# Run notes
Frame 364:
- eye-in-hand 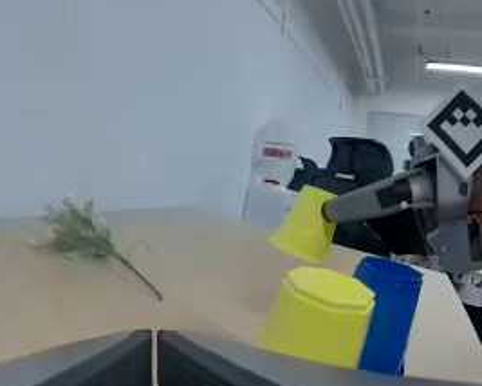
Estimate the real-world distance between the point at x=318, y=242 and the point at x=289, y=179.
About 171.0 centimeters
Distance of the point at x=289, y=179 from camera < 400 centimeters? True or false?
True
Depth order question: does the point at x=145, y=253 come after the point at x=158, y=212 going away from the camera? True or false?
False
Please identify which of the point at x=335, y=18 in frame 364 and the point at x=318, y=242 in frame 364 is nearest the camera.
The point at x=318, y=242 in frame 364
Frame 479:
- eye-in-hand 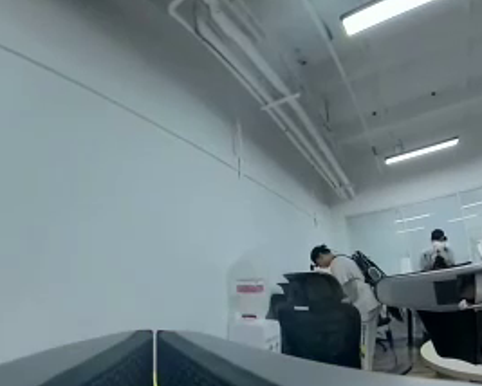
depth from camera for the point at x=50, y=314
About 85.4 centimeters
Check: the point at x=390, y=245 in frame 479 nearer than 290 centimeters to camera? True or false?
False
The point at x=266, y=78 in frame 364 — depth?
About 198.0 centimeters
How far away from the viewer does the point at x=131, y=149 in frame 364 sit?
About 102.7 centimeters
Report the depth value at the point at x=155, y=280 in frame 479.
About 142.3 centimeters
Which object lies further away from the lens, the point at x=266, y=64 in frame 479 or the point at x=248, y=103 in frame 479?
The point at x=248, y=103 in frame 479
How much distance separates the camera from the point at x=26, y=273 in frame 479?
About 81.1 centimeters
